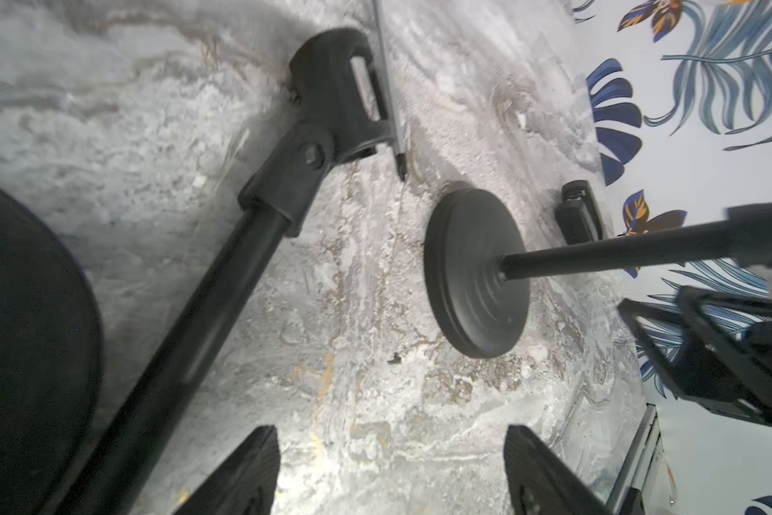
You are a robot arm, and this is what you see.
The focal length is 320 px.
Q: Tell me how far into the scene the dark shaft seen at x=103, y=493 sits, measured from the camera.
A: About 0.083 m
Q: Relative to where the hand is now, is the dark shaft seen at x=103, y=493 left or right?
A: Left
